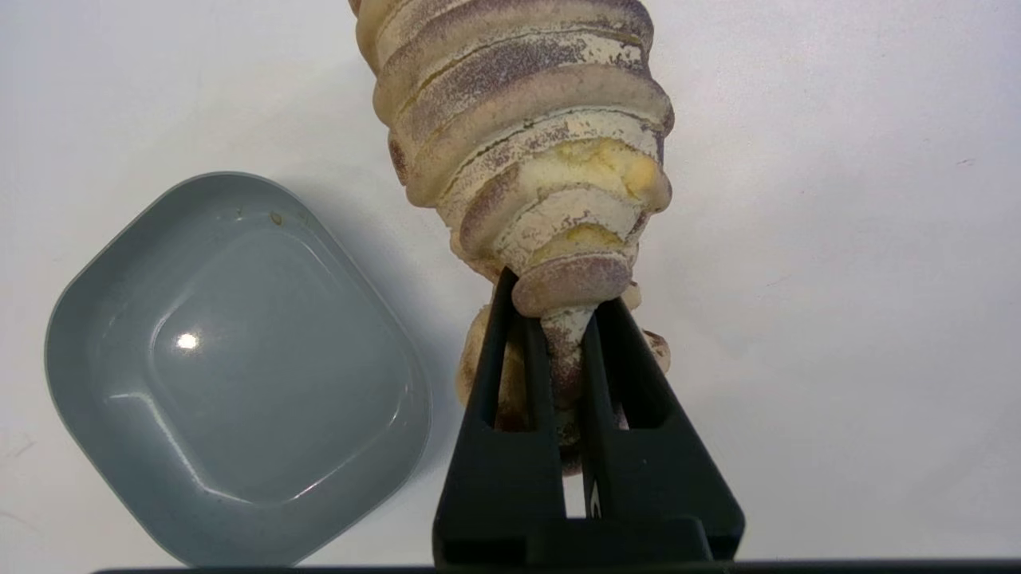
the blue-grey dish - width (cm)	13
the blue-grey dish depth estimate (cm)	21
